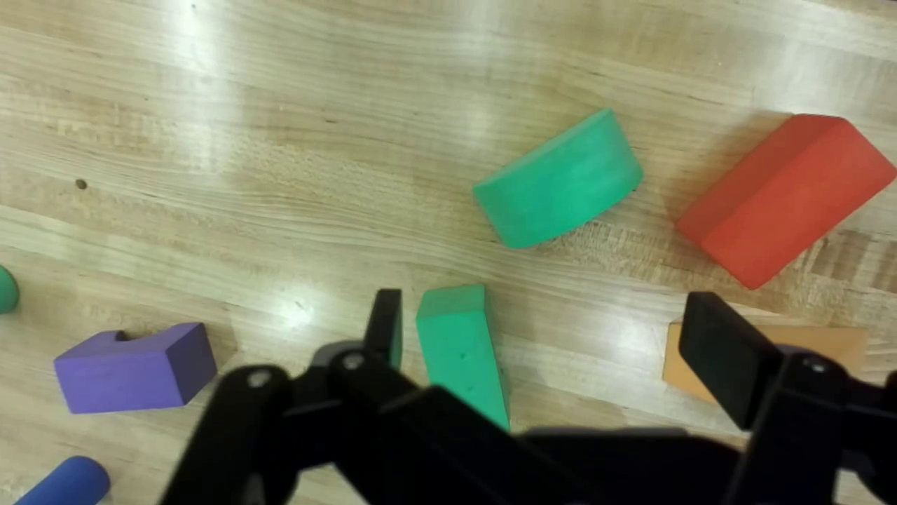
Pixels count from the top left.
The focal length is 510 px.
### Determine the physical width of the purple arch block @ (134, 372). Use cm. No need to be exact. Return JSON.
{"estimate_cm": 4}

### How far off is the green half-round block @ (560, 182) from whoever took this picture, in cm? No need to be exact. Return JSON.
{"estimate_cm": 23}

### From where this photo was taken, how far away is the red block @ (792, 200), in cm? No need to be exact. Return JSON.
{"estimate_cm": 22}

